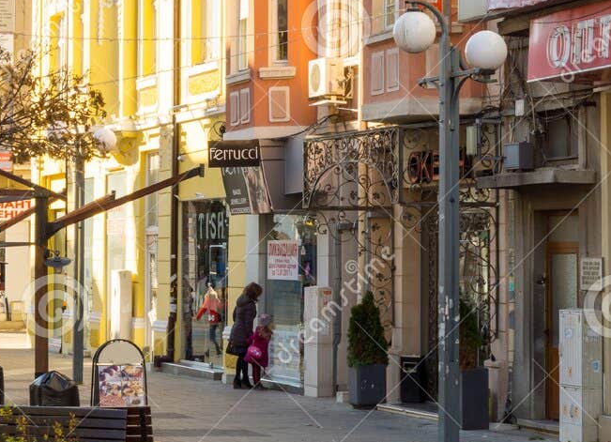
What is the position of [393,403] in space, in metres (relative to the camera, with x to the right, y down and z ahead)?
(1.20, 2.50, 25.38)

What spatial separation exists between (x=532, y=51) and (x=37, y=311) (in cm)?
735

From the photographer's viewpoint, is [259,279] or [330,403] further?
[259,279]

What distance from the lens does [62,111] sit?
22794mm

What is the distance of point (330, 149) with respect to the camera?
27619 mm

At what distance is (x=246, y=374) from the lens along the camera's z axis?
30.4 metres

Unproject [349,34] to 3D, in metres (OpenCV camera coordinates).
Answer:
(0.67, -2.82, 27.96)

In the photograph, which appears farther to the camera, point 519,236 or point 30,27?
point 30,27

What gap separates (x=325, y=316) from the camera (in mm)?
28019

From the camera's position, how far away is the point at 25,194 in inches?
851

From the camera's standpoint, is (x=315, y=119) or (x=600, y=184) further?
(x=315, y=119)

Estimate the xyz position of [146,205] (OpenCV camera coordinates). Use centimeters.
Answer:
(-336, -34, 3899)

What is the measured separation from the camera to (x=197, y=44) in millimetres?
35104

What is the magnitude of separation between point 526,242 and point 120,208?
755 inches

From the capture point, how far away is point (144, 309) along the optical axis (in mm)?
39031

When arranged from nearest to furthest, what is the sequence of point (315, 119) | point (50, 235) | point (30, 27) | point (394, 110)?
point (50, 235) < point (394, 110) < point (315, 119) < point (30, 27)

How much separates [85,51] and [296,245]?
14943mm

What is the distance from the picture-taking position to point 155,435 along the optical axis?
2078 centimetres

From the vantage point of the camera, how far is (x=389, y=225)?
26906mm

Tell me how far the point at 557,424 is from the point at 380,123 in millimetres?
5947

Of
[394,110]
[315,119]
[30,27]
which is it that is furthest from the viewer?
[30,27]

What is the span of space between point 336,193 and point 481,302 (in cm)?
426

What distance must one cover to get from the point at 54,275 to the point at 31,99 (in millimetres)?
18364
